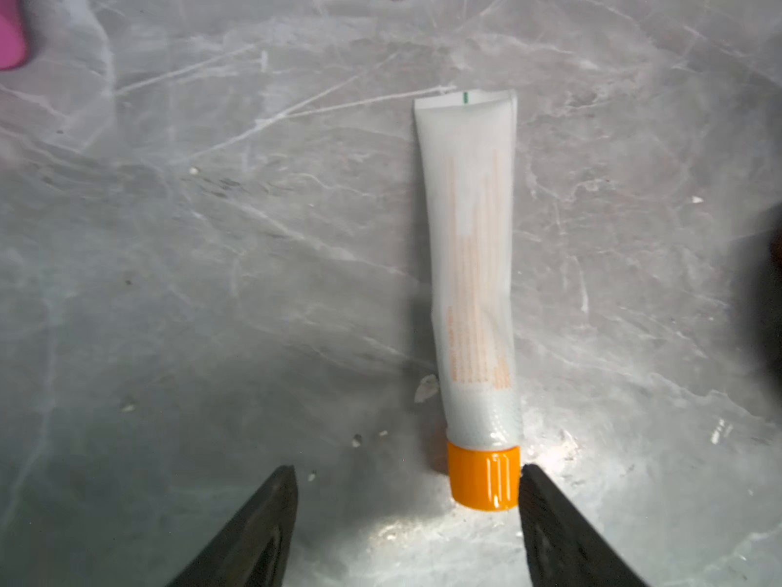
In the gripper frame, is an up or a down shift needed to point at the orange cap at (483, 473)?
For pointing at the orange cap at (483, 473), the required vertical shift in the gripper frame is down.
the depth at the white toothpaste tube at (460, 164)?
It's 15.1 centimetres away.
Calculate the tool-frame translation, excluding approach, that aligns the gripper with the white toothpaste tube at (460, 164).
Move the gripper 2.0 centimetres to the right and 7.0 centimetres up.
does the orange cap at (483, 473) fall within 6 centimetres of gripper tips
Yep.
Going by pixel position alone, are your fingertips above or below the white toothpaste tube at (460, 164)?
The fingertips appear below the white toothpaste tube at (460, 164) in the picture.
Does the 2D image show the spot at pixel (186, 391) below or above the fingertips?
The spot at pixel (186, 391) appears above the fingertips in the 2D image.
